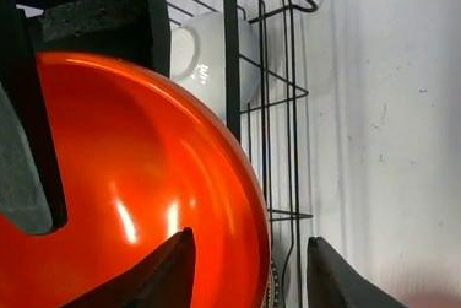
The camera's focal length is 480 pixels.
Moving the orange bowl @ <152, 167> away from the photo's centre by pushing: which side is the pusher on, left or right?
right

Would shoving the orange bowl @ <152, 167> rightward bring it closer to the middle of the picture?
yes

